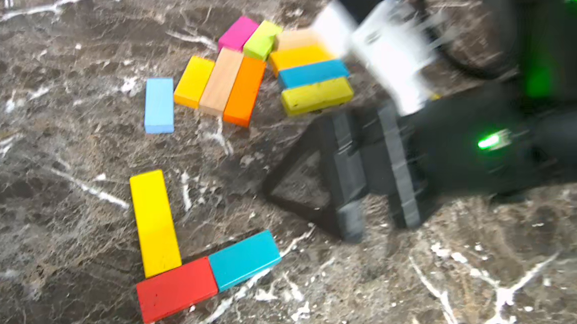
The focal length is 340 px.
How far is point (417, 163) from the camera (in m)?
0.183
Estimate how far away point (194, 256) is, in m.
0.307
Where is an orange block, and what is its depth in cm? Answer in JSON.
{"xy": [242, 98], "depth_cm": 39.2}
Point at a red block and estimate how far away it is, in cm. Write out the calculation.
Position in the image: (185, 286)
Endpoints: (167, 271), (184, 308)
Apparent size = √((184 − 167)² + (308 − 271)²) = 41 px
Actual size ≈ 3.1 cm
Depth = focal length × actual size / apparent size = 340 × 3.1 / 41 = 25.7 cm
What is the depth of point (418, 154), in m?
0.182
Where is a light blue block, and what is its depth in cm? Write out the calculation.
Position in the image: (249, 256)
Endpoints: (213, 274), (276, 245)
Apparent size = √((276 − 213)² + (274 − 245)²) = 69 px
Actual size ≈ 5.9 cm
Depth = focal length × actual size / apparent size = 340 × 5.9 / 69 = 29.1 cm
